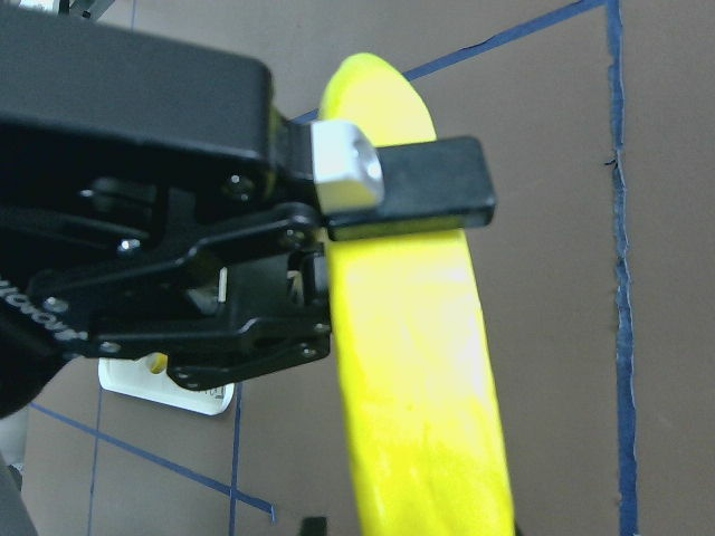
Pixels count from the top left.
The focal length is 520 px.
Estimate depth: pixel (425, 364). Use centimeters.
Its depth is about 11.2 cm.
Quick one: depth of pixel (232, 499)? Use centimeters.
Close to 55.9 cm.
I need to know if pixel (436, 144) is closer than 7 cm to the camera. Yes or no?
no
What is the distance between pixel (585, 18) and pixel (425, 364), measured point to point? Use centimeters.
~32.6 cm
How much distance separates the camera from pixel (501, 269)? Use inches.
14.4 in.
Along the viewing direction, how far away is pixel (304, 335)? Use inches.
Roughly 5.9 in from the viewpoint.
